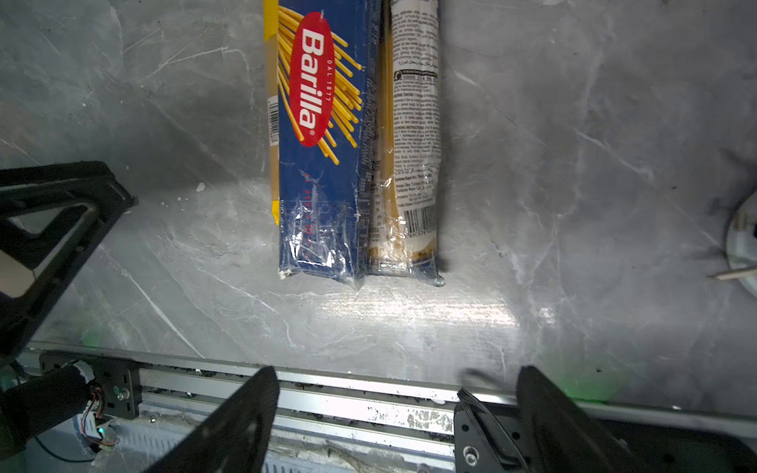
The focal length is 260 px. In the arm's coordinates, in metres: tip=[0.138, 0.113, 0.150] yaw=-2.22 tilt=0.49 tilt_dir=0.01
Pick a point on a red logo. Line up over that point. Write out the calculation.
Red logo: at (311, 73)
Where the gripper would land: (441, 282)
Offset right in the image ≈ -0.083 m
Offset up in the image ≈ 0.142 m
Image right, in the arm's axes = (cos(yaw), sin(yaw)) = (cos(-2.22), sin(-2.22)) = (-0.605, -0.797)
Image up, in the arm's axes = (-sin(yaw), cos(yaw)) = (0.797, -0.605)
Move = offset right × image right + offset up × image up = -0.083 × (-0.605, -0.797) + 0.142 × (0.797, -0.605) = (0.163, -0.020) m
Target = tip + move = (0.138, 0.113) + (0.163, -0.020) = (0.301, 0.093) m
Distance to move = √(0.163² + (-0.020)²) = 0.164 m
Lined up before moving (within 0.02 m)? 0.164 ≥ 0.02, so no
